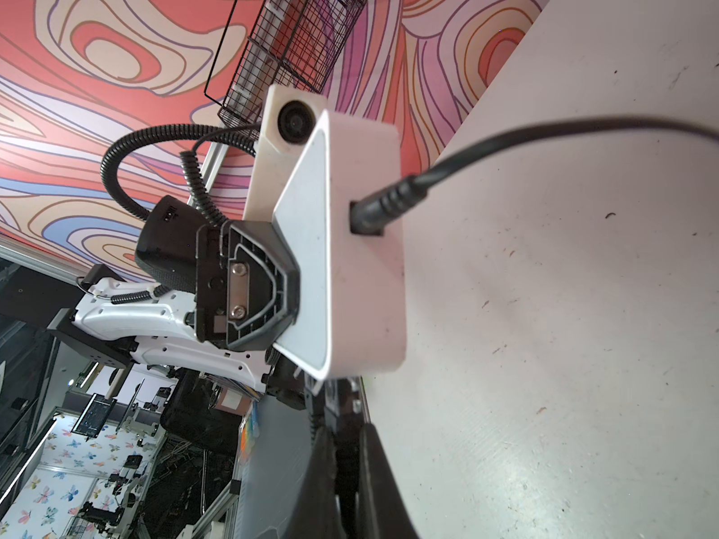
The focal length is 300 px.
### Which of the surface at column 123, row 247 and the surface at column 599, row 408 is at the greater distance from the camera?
The surface at column 123, row 247, it's more distant.

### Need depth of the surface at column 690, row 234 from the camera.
9.6in or so.

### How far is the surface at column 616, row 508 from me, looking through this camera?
That's 8.4in.

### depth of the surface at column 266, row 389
Estimated at 17.8in.

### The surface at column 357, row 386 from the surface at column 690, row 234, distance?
11.7in or so.

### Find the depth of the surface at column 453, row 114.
Roughly 25.2in.

